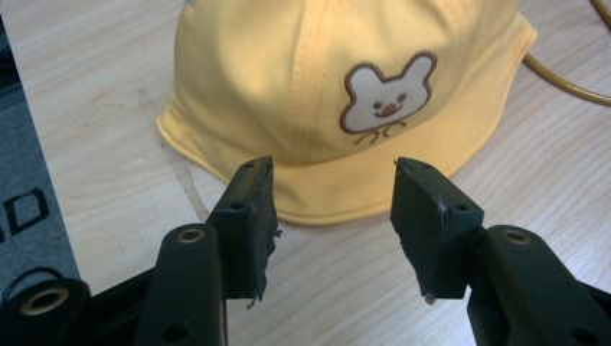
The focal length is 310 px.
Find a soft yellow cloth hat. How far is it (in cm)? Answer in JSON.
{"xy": [336, 85], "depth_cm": 13.1}
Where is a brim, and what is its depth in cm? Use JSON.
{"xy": [333, 191], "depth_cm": 18.2}
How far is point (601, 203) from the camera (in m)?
0.188
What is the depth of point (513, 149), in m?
0.206
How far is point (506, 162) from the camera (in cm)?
20.2
